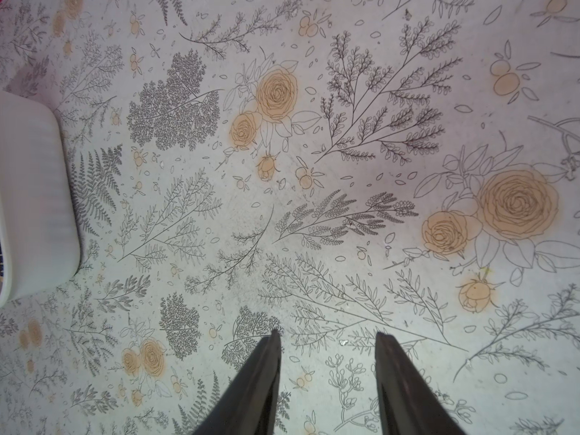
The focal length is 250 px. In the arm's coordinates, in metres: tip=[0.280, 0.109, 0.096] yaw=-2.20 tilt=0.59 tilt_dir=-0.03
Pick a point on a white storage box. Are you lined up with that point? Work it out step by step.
White storage box: at (33, 209)
Spot straight below the gripper: (368, 291)
Gap right in the image ≈ -0.367 m
Gap up in the image ≈ 0.054 m
Image right, in the arm's axes = (cos(yaw), sin(yaw)) = (cos(-2.20), sin(-2.20)) = (-0.589, -0.808)
Image up, in the arm's axes = (-sin(yaw), cos(yaw)) = (0.808, -0.589)
Move = gap right × image right + gap up × image up = -0.367 × (-0.589, -0.808) + 0.054 × (0.808, -0.589) = (0.260, 0.265) m
Goal = tip + move = (0.280, 0.109) + (0.260, 0.265) = (0.540, 0.374) m
Length of the move = √(0.260² + 0.265²) = 0.371 m
Lined up (within 0.02 m)? 0.371 ≥ 0.02, so no
